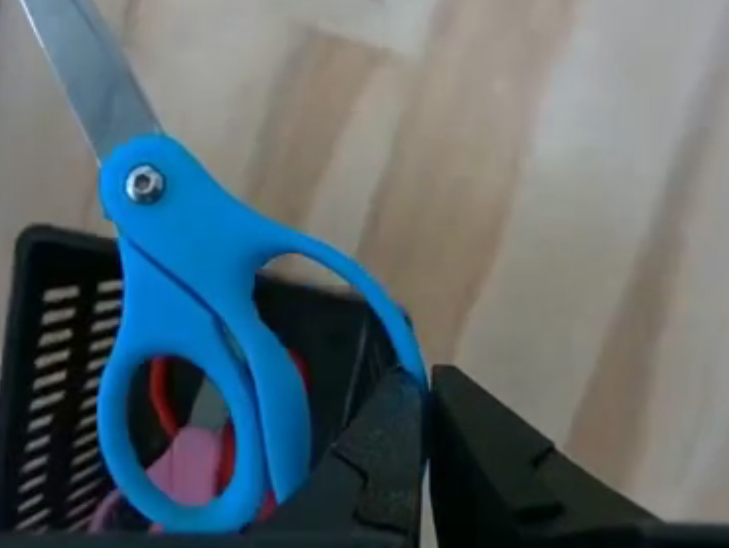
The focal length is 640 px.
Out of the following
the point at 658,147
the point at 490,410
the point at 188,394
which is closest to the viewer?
the point at 490,410

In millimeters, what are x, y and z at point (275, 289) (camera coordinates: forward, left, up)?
(214, 30, -5)

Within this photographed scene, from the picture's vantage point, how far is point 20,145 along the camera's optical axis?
223mm

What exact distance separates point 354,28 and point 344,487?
17.0 cm

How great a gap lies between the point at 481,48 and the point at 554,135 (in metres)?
0.035

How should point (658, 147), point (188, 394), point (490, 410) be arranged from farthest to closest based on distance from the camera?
point (188, 394), point (658, 147), point (490, 410)

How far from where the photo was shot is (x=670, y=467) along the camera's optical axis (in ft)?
0.689

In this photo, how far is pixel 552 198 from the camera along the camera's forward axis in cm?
20.3

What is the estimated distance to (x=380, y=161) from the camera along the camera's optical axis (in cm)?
20.8

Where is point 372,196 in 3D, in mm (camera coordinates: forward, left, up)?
(210, -3, 25)

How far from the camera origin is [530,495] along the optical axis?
6.4 cm

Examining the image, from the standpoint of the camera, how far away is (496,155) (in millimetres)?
203

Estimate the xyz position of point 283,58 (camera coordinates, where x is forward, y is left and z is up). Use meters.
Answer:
(0.208, 0.026, 0.070)

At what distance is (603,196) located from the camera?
201 mm

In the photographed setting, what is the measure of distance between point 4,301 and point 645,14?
0.777 ft

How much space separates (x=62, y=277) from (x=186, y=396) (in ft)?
0.213

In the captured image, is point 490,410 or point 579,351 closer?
point 490,410

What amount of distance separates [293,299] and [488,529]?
0.155 meters

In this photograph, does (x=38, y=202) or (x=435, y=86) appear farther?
(x=38, y=202)

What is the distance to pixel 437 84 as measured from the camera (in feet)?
0.665

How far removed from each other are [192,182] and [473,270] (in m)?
0.121

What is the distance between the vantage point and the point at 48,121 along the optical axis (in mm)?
221

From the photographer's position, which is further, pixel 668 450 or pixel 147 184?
pixel 668 450
